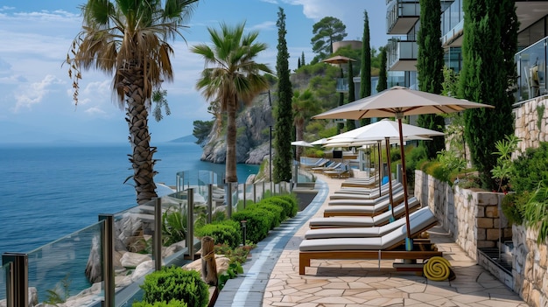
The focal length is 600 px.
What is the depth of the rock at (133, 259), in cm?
683.4
